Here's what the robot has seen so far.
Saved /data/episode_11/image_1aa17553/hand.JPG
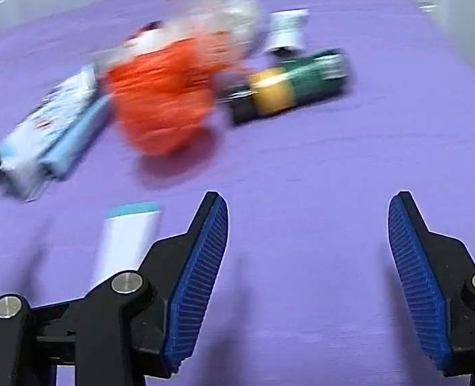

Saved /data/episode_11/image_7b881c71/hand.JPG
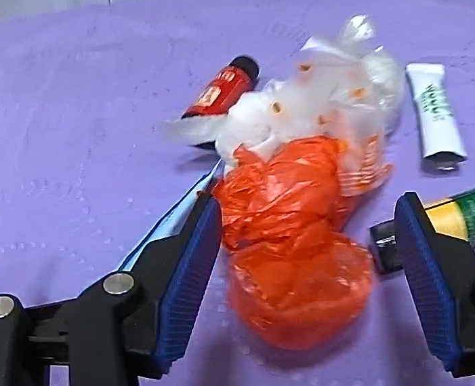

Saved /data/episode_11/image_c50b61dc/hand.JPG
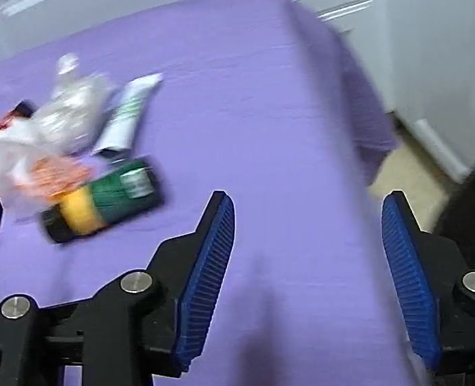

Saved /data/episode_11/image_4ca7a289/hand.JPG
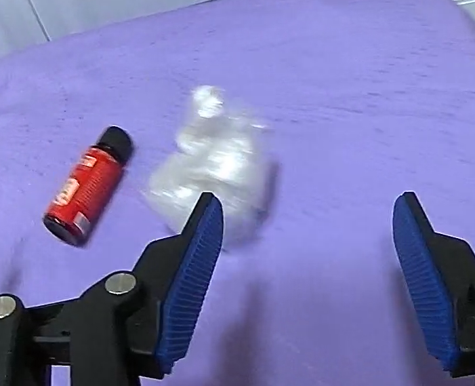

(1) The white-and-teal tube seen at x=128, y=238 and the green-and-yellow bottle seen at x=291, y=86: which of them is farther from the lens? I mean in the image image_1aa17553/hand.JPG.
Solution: The green-and-yellow bottle, I'd say.
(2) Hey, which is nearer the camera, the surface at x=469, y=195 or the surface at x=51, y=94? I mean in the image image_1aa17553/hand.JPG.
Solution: I'd say the surface at x=469, y=195.
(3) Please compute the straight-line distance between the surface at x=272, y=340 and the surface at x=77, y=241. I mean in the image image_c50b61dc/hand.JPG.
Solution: About 119 mm.
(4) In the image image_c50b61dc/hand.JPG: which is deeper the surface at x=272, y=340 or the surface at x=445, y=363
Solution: The surface at x=272, y=340 is the more distant one.
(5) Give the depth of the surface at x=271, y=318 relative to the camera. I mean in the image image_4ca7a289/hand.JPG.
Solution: 157 mm.
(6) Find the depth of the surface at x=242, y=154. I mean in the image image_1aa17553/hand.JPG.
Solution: 209 mm or so.
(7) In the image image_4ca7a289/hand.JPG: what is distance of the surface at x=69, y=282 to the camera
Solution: Roughly 196 mm from the viewpoint.
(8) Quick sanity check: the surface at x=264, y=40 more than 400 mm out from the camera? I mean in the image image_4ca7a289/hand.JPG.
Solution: No.
